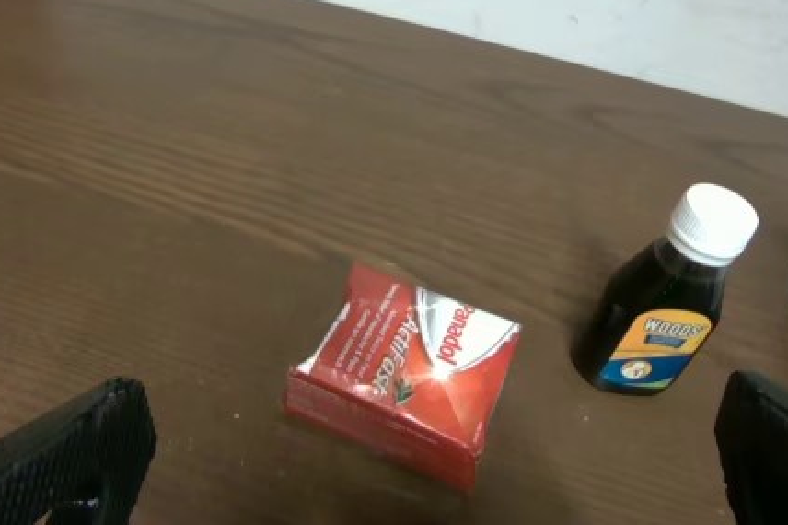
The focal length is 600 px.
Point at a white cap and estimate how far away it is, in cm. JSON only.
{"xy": [713, 220], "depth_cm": 23.3}
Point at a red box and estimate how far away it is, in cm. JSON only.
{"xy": [398, 384], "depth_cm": 24.2}
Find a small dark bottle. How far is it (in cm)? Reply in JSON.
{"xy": [656, 319], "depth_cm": 26.2}
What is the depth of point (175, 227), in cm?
33.9
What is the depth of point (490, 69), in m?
0.559
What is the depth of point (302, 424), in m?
0.258
